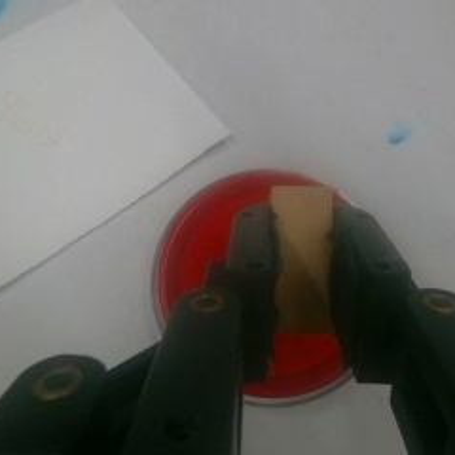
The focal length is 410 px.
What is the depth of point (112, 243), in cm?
15.0
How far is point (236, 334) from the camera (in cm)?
6.5
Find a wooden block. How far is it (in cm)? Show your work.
Pixel: (302, 256)
Edges: (302, 186), (302, 334)
Apparent size = 334 - 186 = 148 px
Real size ≈ 3.5 cm
Depth = focal length * real size / apparent size = 410 * 3.5 / 148 = 9.7 cm
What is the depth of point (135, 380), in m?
0.067
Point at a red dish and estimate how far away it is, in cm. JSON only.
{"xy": [192, 236], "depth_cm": 13.9}
